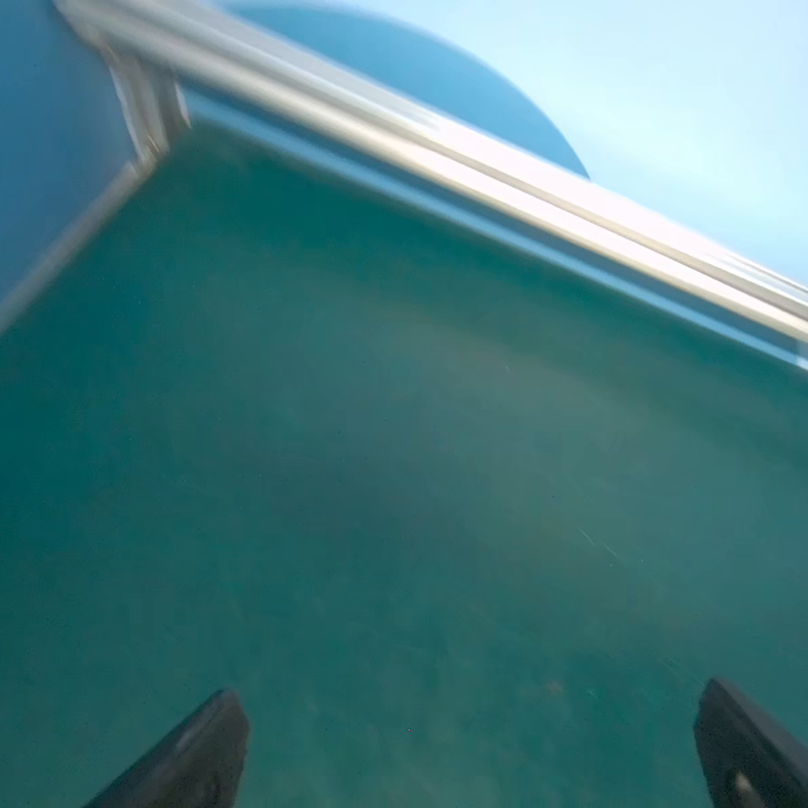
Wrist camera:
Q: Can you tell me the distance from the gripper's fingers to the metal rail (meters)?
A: 0.399
